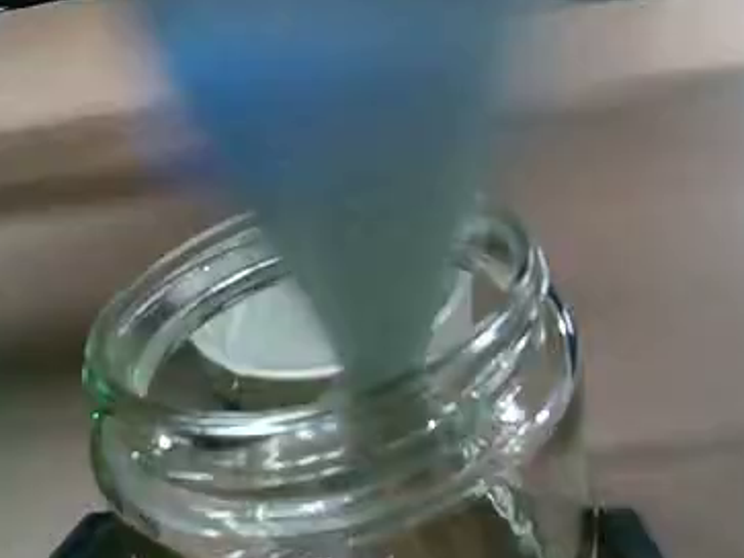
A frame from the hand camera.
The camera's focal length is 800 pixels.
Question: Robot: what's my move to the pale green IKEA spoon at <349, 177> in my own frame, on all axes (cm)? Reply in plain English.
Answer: 0.1 cm left, 6.8 cm up and 2.3 cm back, relative to the hand.

